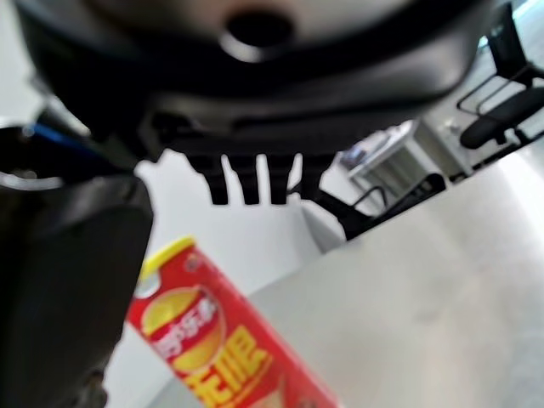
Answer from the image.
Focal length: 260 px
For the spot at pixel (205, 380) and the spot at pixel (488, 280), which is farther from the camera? the spot at pixel (488, 280)
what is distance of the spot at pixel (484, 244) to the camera 0.236 meters
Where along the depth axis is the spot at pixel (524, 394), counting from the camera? 0.126 meters
